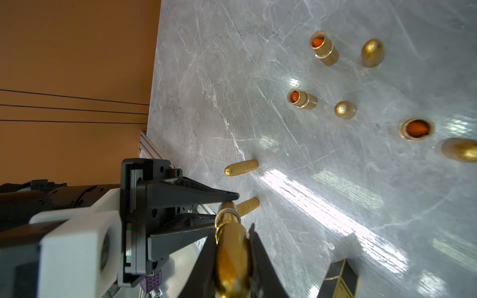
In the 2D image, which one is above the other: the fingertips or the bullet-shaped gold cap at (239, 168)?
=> the bullet-shaped gold cap at (239, 168)
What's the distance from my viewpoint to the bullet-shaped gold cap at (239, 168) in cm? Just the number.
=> 26.5
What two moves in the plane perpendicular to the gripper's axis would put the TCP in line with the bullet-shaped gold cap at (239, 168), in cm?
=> 0.7 to the right; 6.0 down
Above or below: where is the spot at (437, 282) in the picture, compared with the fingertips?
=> below
